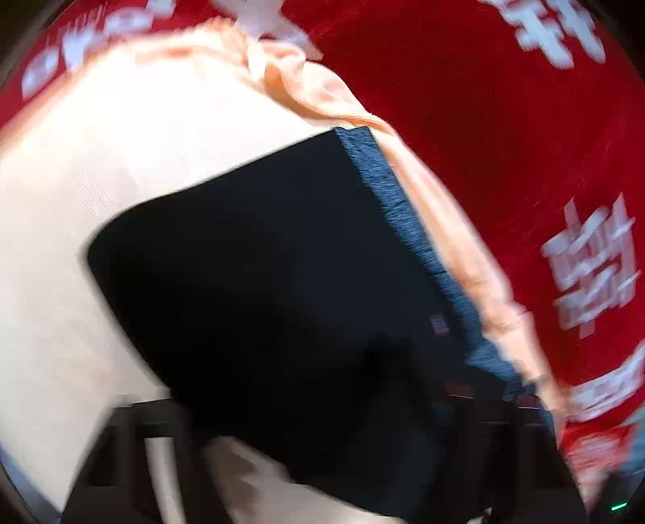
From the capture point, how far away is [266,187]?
0.13m

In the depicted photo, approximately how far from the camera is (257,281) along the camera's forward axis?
12.0cm

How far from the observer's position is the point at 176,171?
0.11 m

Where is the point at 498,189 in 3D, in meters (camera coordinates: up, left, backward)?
(0.081, -0.168, -0.189)

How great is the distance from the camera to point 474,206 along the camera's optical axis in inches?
8.42

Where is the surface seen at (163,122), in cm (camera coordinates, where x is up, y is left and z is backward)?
(9.5, 10.2, -11.2)

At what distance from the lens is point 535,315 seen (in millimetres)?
257

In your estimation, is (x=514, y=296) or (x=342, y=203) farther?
(x=514, y=296)

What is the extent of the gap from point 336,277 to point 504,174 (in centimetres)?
19.0

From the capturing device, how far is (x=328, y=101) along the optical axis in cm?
16.2

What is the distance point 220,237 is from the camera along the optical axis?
0.12 m

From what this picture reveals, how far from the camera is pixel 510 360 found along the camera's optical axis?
246mm

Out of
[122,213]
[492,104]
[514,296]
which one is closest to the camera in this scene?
[122,213]

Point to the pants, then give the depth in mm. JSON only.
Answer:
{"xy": [261, 282], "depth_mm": 120}

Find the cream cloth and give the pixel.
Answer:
(101, 181)

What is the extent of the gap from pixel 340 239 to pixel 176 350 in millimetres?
107

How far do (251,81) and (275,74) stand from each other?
21 mm

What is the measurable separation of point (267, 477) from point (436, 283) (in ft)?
0.60

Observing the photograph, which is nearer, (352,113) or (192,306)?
(192,306)
